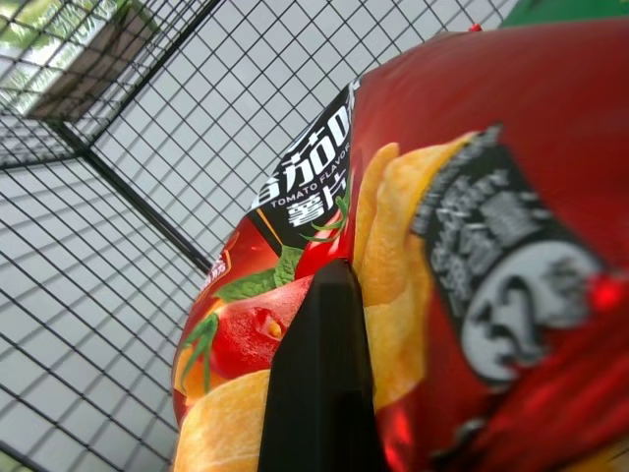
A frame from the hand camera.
What distance is the bag at 473,198 from the camera at in cm?
Answer: 5.3 cm.
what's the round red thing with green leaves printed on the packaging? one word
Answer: tomato
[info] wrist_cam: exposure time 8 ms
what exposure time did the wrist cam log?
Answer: the wrist cam logged an exposure time of 8 ms.
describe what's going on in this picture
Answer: a shiny red snack package with pictures of tomatoes and chips fills much of the view, with a dark finger-like part right up against it. black wire mesh runs behind it against a pale background, and there are bits of green at the top corners.
Give the depth of the point at 184,375 relative to the camera. [cm]
Answer: 10.6 cm.
I need to know which is nearer the camera, the point at 188,376 or the point at 246,263.
Answer: The point at 188,376.
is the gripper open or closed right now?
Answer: can't tell from this view
Estimate depth: the point at 518,389. [cm]
Answer: 4.5 cm.
